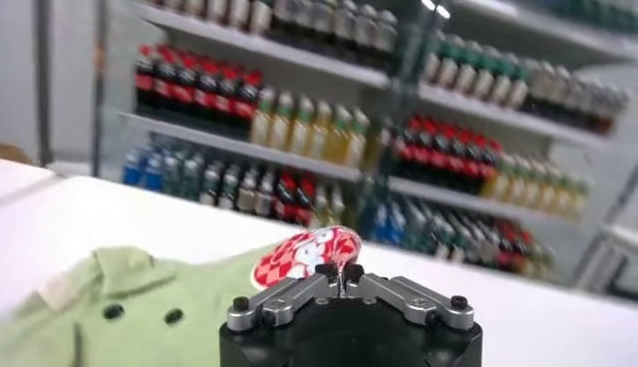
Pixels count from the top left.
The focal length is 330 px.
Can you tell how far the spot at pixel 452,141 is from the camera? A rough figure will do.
about 1.29 metres
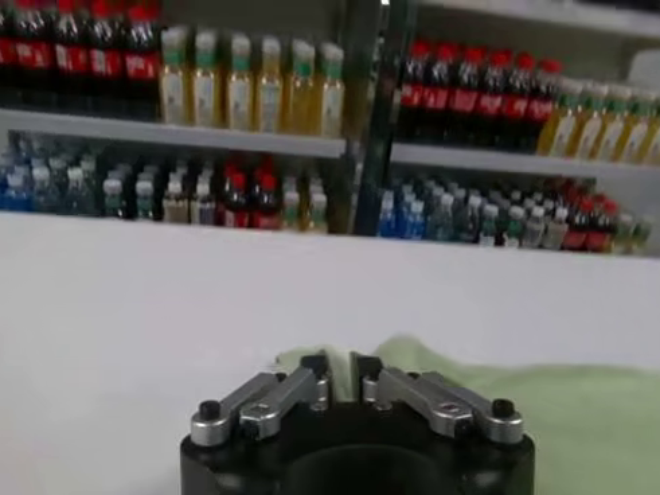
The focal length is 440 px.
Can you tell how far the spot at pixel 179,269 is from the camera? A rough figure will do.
about 0.32 metres
